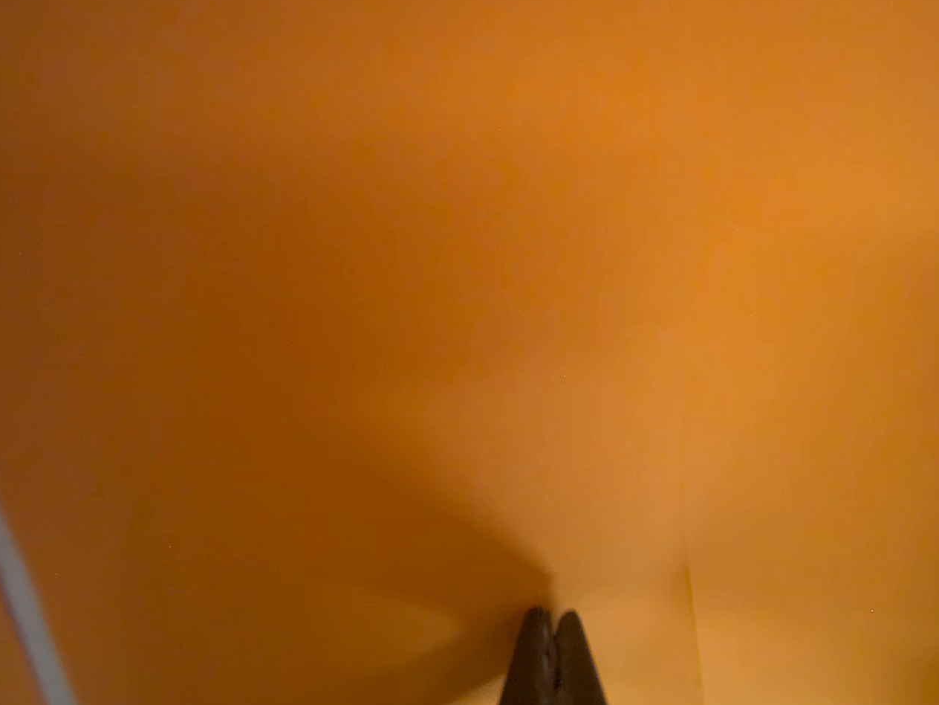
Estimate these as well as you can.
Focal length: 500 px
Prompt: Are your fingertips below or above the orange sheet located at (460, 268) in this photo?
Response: In the photo, the fingertips are below the orange sheet located at (460, 268).

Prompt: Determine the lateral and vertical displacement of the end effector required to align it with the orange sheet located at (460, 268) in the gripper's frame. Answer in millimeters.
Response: It's 13 millimeters to the left and 65 millimeters up.

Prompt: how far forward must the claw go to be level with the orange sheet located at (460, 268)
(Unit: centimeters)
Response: 1.1 centimeters from the fingertips.

